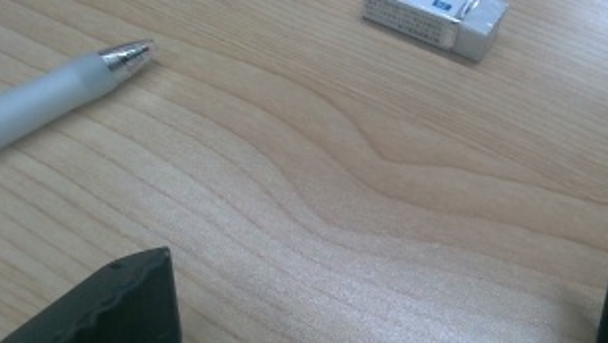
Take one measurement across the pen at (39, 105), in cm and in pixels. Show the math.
True size ≈ 1.2 cm
Edge pixels: (28, 84), (48, 122)
Size in pixels = √((48 − 28)² + (122 − 84)²) = 43 px
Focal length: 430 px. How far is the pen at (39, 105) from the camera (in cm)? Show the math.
Distance = focal length × true size ÷ size in pixels = 430 × 1.2 ÷ 43 = 12.0 cm
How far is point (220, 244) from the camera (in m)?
0.108
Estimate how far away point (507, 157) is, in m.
0.119
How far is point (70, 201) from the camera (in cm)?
11.4
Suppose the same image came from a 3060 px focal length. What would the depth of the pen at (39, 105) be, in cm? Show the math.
Distance = focal length × true size ÷ size in pixels = 3060 × 1.2 ÷ 43 = 85.4 cm
